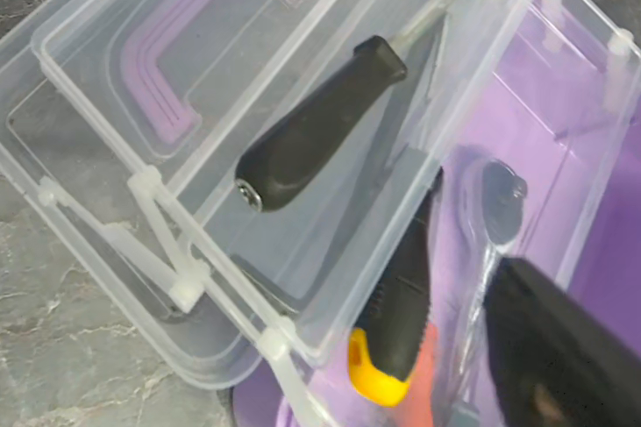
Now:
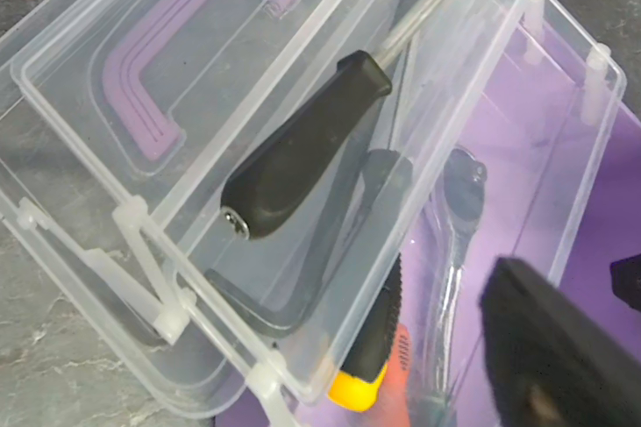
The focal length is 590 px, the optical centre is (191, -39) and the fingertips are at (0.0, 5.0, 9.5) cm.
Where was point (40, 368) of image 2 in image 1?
[56, 336]
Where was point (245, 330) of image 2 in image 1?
[258, 299]
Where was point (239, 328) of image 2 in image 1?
[253, 297]
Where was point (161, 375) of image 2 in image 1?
[175, 345]
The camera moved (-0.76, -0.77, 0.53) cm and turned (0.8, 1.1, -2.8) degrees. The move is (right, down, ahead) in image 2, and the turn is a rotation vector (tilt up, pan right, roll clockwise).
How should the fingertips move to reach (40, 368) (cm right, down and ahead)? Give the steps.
Same point in image 1: (56, 336)
Lens distortion: small
With the camera's turn undone = (56, 336) rotated by (-0.8, -1.1, 2.8) degrees = (24, 342)
Shift in y = 342 - 368 = -26 px
Pixels from centre = 342 - (-39) = 381 px
Depth = (focal length * move down - pixels from centre * move ahead) / shift = (590 * (-0.77) - 381 * 0.53) / (-26) = (-454.3 - 201.93) / (-26) = -656.23 / (-26) = 25.2 cm
Right of the camera ~ -6.4 cm
Down from the camera ~ 16.3 cm
Offset = (right, down, depth) - fingertips = (-6.4, 16.3, 25.2) - (0.0, 5.0, 9.5) = (-6.4, 11.3, 15.7) cm
Between the fingers? no
